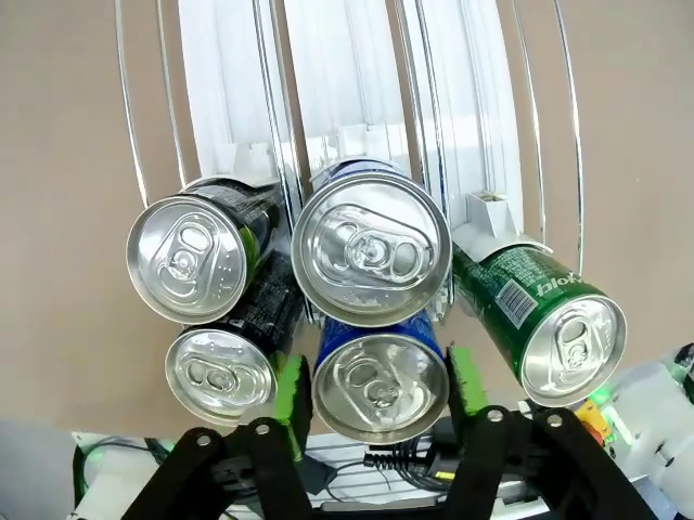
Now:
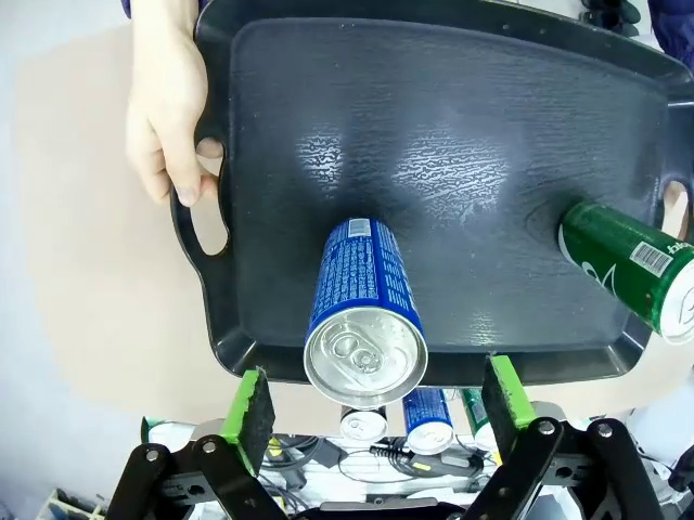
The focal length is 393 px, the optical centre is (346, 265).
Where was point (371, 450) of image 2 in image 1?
[366, 460]
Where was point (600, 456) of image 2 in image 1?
on the gripper
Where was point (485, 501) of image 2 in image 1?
on the gripper
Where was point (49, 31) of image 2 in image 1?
out of view
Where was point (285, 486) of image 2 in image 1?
out of view
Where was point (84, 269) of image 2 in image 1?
out of view
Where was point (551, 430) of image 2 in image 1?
on the gripper
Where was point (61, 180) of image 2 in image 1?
out of view
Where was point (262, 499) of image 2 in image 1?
on the gripper
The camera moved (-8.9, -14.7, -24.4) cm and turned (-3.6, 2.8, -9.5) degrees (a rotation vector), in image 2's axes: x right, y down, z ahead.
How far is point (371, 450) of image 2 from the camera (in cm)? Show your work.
Match in image 1: (366, 460)
Lens distortion: too large to triangulate
Estimated depth: about 74.3 cm
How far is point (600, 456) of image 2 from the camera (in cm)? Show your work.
Match in image 1: it moves with the camera, so can't triangulate
Estimated depth: about 8.3 cm
